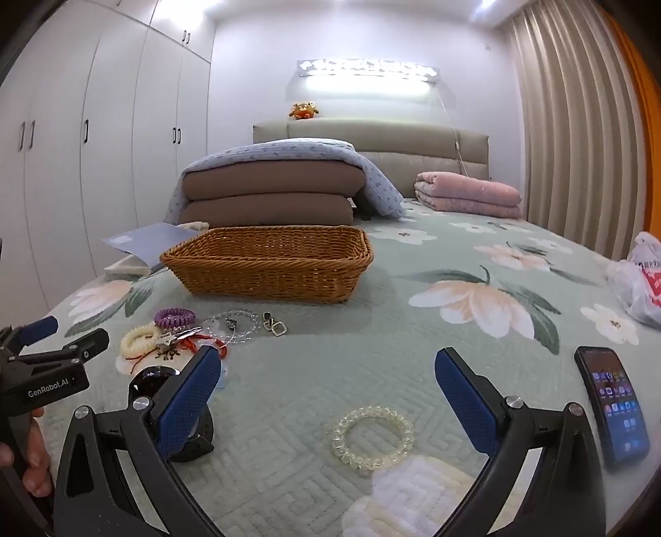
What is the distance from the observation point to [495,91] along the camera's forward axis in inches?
57.57

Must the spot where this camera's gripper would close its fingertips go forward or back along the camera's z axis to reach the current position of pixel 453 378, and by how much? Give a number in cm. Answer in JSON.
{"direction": "back", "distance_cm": 4.3}

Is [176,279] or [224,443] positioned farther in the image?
[176,279]

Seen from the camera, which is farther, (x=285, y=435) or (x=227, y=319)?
(x=227, y=319)

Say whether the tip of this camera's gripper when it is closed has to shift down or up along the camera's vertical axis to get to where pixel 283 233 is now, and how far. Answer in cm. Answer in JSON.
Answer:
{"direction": "up", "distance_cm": 11.0}

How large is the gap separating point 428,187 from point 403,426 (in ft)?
4.68

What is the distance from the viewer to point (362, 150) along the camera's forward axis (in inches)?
65.92

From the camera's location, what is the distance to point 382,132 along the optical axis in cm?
161.8

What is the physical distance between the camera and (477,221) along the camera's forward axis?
1019 mm

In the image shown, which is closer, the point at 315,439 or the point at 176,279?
the point at 315,439

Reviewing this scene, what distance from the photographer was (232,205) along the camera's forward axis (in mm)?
776

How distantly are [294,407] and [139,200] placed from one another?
160.9 cm

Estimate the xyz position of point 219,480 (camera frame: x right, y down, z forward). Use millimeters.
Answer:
(-64, 118, 101)

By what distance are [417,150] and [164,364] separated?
1947mm

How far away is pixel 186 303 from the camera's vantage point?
30.9 cm

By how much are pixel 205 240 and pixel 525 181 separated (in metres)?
2.44

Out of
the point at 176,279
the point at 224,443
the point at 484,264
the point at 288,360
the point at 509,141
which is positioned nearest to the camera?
the point at 224,443

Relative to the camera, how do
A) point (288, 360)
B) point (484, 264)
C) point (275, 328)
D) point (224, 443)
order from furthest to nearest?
1. point (484, 264)
2. point (275, 328)
3. point (288, 360)
4. point (224, 443)

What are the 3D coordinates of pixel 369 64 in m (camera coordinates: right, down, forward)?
(0.317, -1.683, 1.489)

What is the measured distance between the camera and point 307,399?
169 millimetres

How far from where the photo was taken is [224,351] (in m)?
0.22

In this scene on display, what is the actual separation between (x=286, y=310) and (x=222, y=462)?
0.20 meters

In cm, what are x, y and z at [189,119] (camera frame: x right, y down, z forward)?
(-111.5, -124.5, 151.7)

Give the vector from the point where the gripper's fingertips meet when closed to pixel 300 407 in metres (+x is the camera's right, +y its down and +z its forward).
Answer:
(-0.022, 0.057, 0.032)

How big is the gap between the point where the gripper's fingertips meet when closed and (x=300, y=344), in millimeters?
113

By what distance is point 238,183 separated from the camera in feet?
2.47

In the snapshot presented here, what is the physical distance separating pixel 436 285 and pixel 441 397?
0.22 metres
